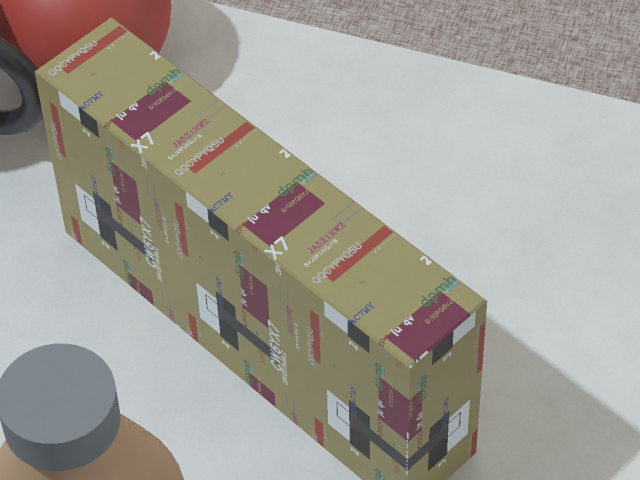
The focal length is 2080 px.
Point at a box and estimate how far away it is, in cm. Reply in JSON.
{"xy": [264, 261], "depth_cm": 66.3}
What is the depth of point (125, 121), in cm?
69.3
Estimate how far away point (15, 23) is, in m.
0.781
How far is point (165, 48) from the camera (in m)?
0.836
